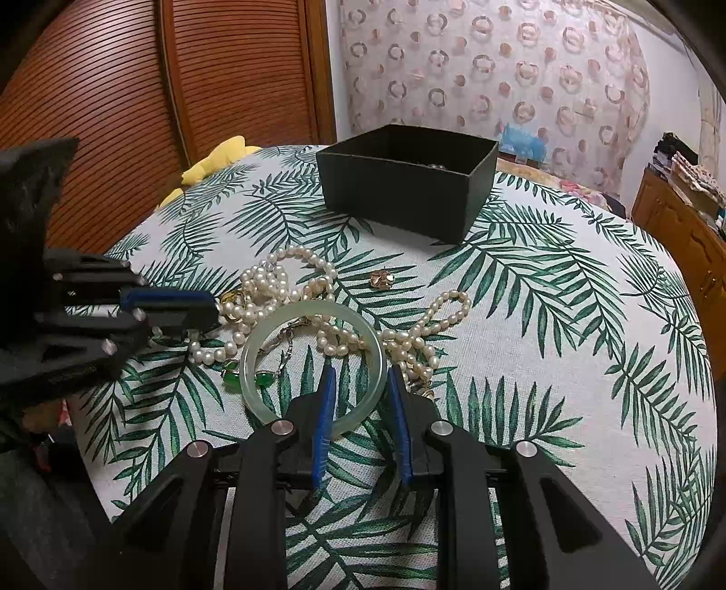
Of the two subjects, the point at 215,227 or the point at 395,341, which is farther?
the point at 215,227

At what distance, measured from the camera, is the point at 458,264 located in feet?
0.60

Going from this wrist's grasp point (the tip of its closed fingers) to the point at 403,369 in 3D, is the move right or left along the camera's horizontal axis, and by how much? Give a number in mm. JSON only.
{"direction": "right", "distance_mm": 19}

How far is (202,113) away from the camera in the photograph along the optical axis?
68.7cm

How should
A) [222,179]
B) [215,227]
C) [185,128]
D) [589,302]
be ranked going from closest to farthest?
1. [589,302]
2. [215,227]
3. [222,179]
4. [185,128]

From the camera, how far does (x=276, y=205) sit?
26.5 cm

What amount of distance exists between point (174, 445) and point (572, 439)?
7.91 inches

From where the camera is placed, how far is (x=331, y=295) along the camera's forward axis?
0.554 feet

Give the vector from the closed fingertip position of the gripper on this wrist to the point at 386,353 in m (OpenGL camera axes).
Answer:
(0.011, 0.013, -0.009)

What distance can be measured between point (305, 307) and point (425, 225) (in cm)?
11.1

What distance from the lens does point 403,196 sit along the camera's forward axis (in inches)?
7.51

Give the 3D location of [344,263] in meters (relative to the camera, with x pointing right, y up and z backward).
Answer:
(-0.012, 0.030, -0.192)

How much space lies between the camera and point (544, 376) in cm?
12.0

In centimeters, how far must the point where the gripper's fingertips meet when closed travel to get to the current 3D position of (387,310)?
4.8

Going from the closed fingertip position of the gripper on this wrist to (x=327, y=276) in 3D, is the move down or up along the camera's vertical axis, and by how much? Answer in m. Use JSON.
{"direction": "up", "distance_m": 0.056}

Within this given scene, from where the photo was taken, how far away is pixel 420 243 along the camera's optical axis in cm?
20.0

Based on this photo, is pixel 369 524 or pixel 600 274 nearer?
pixel 369 524

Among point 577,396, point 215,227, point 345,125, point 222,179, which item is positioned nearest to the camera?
point 577,396

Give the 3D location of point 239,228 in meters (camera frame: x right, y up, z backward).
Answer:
(-0.116, 0.074, -0.241)

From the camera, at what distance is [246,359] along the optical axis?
132 millimetres

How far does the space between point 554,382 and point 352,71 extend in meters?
2.47

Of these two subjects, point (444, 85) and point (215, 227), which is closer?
point (215, 227)

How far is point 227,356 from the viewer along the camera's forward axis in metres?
0.14

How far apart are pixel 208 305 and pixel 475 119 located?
6.979 ft

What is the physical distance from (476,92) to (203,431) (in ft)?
7.17

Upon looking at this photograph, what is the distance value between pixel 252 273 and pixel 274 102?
1.19m

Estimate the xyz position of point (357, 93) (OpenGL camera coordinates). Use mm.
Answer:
(-31, 1728, -1792)
